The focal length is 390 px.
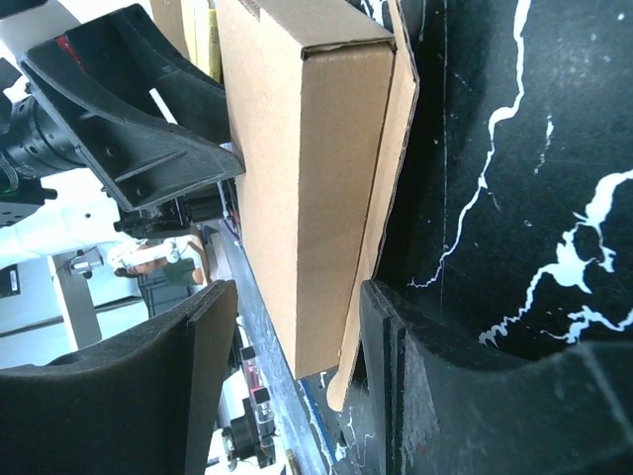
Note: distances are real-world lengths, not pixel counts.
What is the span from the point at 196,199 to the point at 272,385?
0.382 meters

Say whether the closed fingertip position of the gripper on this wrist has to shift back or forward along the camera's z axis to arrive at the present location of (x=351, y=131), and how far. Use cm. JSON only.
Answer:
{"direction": "back", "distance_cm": 2.5}

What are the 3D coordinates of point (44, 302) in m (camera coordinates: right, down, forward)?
(-1.971, 0.441, 2.776)

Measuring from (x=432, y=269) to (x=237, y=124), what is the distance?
146mm

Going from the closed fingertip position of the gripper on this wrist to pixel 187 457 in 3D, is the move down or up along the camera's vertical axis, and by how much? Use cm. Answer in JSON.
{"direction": "down", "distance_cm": 3.6}

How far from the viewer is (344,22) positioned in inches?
4.63

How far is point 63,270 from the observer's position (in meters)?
0.985

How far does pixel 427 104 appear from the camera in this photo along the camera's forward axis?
11.2 cm

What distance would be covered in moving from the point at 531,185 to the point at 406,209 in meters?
0.053

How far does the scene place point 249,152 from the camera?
0.672ft

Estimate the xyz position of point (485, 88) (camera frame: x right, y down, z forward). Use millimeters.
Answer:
(40, -36, 91)

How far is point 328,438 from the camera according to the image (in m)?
0.344

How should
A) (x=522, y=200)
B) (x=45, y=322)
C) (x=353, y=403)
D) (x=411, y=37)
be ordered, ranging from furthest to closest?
(x=45, y=322), (x=353, y=403), (x=411, y=37), (x=522, y=200)

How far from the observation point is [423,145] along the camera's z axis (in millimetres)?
118

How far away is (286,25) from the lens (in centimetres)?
11.6

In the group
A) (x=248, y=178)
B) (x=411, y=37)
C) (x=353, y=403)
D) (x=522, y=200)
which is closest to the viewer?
(x=522, y=200)

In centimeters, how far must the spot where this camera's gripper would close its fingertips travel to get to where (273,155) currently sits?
5.3

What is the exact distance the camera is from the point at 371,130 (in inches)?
4.95

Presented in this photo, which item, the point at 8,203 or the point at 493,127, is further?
the point at 8,203

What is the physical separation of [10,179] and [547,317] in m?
0.357

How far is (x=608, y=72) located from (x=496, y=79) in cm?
2.5

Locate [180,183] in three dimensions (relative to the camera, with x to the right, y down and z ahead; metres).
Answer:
(-0.086, -0.036, 0.245)

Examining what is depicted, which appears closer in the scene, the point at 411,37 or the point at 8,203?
the point at 411,37

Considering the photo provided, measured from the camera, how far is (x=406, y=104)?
110 millimetres

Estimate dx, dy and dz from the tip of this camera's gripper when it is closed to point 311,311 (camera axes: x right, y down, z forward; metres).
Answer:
(0.005, 0.018, 0.042)

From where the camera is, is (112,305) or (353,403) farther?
(112,305)

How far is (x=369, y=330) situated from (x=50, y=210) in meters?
0.506
